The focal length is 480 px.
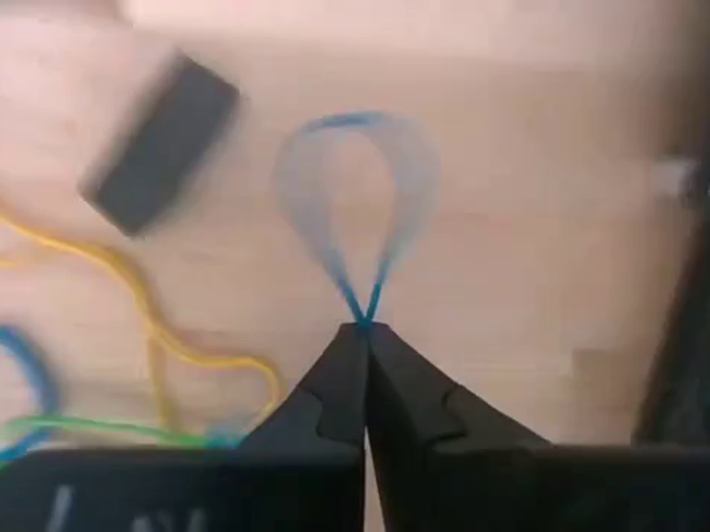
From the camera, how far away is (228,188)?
14.3 cm

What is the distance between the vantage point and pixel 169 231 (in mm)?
146

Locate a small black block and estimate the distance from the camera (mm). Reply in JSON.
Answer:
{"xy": [159, 141], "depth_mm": 138}

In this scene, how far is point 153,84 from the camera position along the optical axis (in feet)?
0.438

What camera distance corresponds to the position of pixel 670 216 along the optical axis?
6.25 inches

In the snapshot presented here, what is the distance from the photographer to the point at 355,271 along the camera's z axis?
15.5 cm

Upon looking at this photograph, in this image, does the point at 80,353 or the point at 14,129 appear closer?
the point at 14,129

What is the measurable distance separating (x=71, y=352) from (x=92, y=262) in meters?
0.033

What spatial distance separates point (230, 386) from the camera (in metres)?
0.162

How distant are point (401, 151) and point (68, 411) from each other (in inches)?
5.62

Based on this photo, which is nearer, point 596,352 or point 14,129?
point 14,129

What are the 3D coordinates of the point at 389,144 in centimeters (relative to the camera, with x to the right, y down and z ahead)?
(1.0, -3.6, 14.4)

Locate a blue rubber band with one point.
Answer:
(352, 176)

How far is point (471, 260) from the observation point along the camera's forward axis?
0.516 feet

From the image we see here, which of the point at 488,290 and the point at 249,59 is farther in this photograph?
the point at 488,290

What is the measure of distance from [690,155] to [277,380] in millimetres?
149

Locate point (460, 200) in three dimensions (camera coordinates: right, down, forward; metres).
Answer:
(0.032, -0.020, 0.151)

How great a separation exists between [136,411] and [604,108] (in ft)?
0.590

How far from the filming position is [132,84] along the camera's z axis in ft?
0.436
